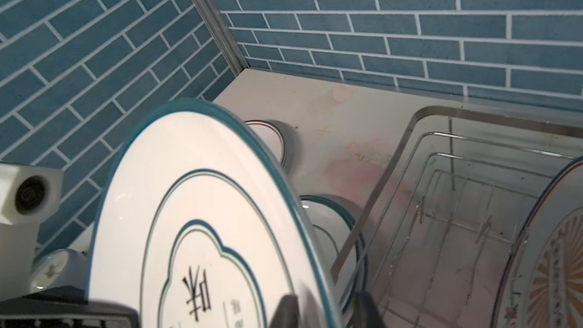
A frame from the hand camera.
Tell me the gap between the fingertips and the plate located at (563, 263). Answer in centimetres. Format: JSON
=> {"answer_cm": 25.6}
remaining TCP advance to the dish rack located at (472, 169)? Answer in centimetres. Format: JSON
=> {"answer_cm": 31.2}
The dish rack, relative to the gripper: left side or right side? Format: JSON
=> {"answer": "right"}
